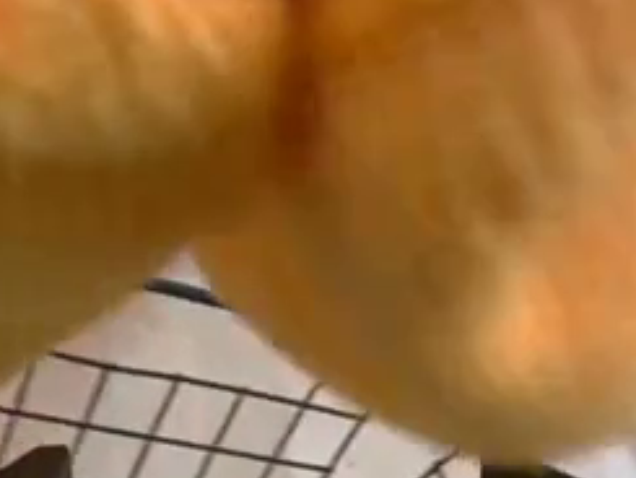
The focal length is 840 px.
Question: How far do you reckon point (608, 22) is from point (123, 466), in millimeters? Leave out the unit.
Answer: 338

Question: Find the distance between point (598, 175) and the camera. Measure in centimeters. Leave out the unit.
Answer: 6

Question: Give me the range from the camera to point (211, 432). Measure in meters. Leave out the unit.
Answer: 0.40

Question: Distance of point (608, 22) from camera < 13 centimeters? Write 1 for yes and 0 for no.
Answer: 1

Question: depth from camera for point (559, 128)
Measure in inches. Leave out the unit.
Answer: 2

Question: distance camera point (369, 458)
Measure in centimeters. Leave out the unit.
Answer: 45

